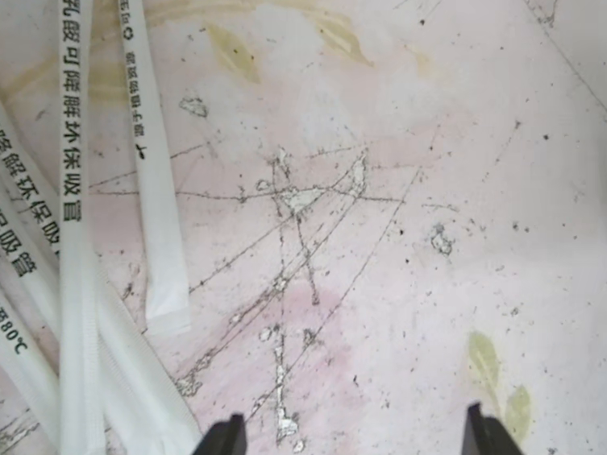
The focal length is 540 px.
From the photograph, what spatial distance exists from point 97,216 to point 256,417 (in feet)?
0.284

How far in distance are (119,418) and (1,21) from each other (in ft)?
0.414

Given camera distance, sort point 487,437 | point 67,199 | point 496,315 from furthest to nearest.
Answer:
point 496,315
point 67,199
point 487,437

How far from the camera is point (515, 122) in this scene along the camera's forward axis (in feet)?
0.764

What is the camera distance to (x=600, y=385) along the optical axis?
252mm

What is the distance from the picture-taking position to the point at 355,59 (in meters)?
0.211

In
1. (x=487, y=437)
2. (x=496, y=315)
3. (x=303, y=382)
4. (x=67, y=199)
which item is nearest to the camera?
(x=487, y=437)

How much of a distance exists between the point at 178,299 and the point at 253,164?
2.01 inches

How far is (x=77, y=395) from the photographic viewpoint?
19.1cm

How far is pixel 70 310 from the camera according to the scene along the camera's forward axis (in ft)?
0.618

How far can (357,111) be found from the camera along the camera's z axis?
21.2 centimetres

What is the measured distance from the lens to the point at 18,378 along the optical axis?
0.609 ft

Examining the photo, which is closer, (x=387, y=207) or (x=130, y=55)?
(x=130, y=55)

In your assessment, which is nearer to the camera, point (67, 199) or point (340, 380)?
point (67, 199)

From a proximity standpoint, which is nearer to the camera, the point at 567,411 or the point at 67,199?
the point at 67,199

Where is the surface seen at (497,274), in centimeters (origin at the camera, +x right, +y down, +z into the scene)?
(8.6, 1.8, 23.4)

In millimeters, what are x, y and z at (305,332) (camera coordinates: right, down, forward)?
(2, 35, 211)

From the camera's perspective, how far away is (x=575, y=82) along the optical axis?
242 mm

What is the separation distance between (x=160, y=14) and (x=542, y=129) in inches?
6.68

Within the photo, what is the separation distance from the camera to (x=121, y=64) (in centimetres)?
18.7

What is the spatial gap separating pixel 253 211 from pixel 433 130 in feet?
0.268

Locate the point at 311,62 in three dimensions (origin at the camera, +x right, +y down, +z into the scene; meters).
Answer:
(0.004, -0.061, 0.206)

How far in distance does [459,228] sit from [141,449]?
14.0cm
